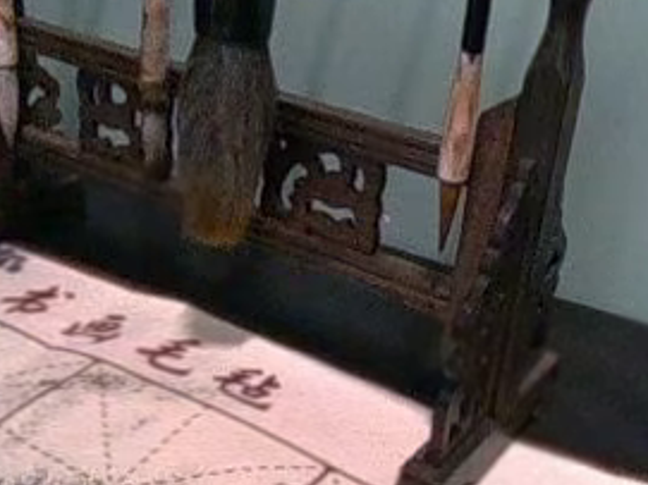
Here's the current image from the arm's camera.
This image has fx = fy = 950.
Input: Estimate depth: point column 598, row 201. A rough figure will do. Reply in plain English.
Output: About 41 cm from the camera.
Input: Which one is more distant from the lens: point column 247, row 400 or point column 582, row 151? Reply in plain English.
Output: I think point column 582, row 151.
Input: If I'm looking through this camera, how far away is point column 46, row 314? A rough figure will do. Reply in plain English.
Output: Estimated at 38 cm.
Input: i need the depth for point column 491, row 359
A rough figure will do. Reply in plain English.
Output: 29 cm or so.
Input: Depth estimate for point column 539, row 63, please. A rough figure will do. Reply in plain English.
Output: Point column 539, row 63 sits about 26 cm away.
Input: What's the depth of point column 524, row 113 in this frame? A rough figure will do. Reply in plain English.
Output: Somewhere near 26 cm.
